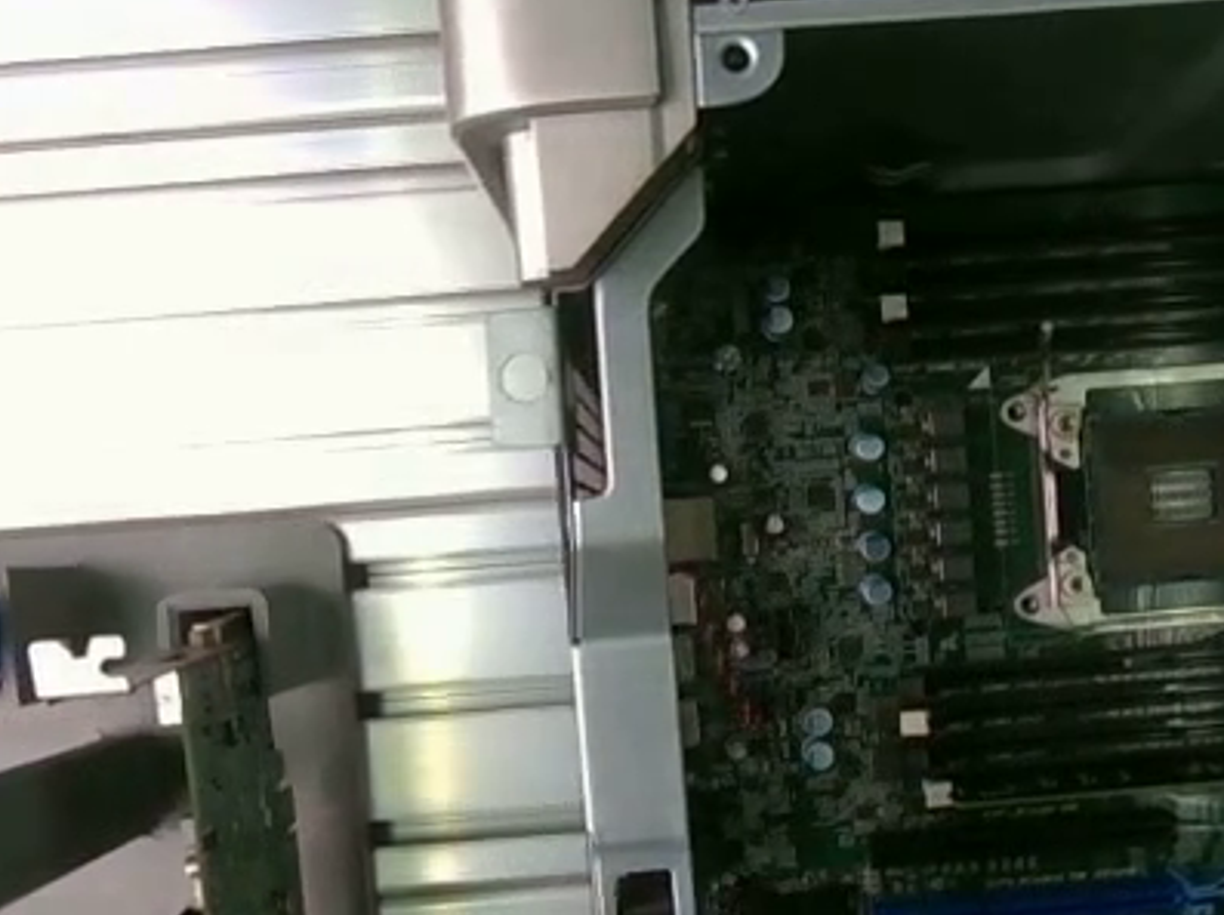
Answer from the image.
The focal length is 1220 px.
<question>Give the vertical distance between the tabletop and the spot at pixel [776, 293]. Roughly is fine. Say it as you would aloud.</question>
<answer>Twenty-two millimetres.</answer>
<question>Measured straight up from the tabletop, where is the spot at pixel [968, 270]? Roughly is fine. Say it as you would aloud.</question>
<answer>Twenty-one millimetres.</answer>
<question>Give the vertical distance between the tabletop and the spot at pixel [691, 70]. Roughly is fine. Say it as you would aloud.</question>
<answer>One hundred sixty-two millimetres.</answer>
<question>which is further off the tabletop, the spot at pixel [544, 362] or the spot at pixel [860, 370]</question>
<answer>The spot at pixel [544, 362].</answer>
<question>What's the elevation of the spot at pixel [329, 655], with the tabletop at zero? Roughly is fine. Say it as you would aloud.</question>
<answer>Zero millimetres.</answer>
